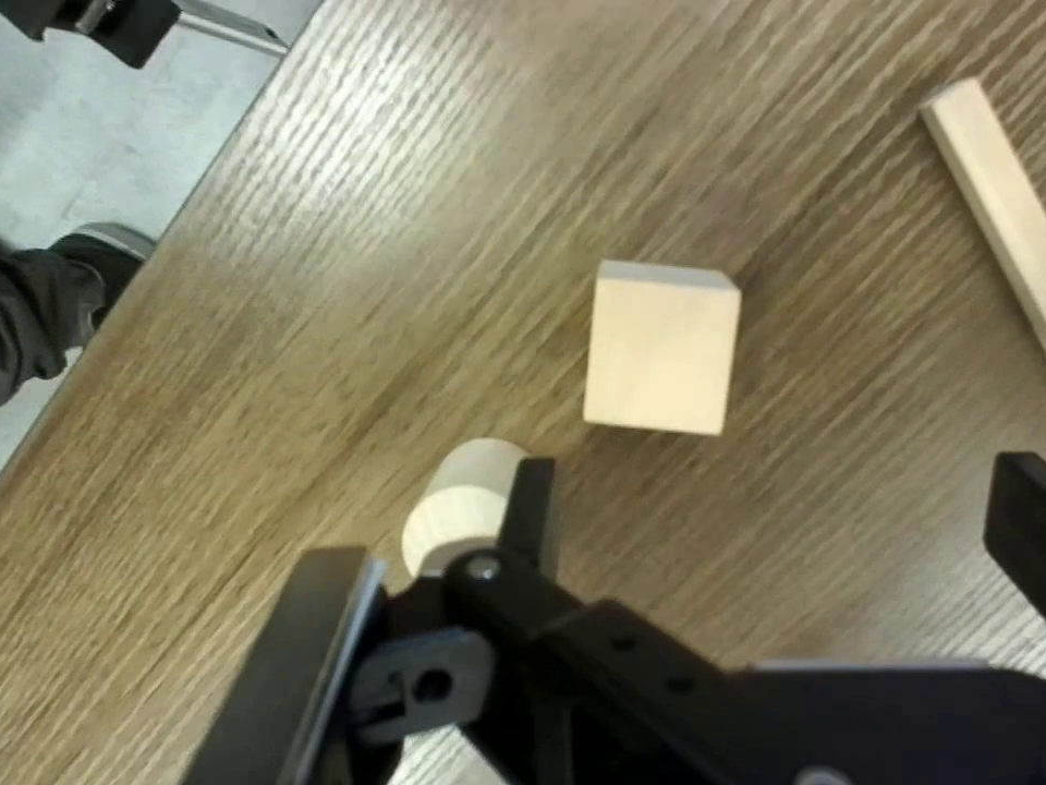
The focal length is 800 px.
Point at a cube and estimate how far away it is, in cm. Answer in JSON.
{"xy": [664, 354], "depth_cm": 16.5}
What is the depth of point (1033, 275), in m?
0.178
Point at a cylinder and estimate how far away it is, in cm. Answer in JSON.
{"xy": [461, 508], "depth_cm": 17.6}
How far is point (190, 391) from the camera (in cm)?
20.0
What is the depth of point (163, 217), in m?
0.895
